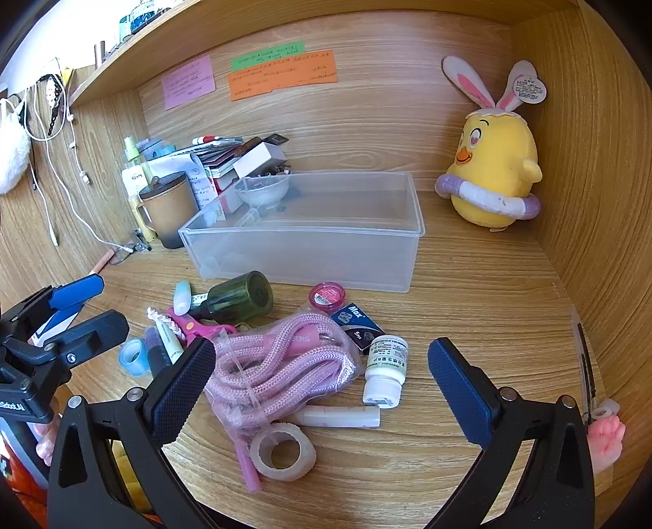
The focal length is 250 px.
Looking through the camera, the point at (336, 249) is about 22.7 cm away.
From the camera's viewpoint, the closer of the point at (252, 299) and the point at (245, 357) is the point at (245, 357).
The range from the camera to the point at (269, 169) is 42.2 cm.
The point at (505, 110) and the point at (387, 96) differ in depth, and the closer of them is the point at (505, 110).
The point at (238, 232) lies at roughly 23.8 cm from the camera.
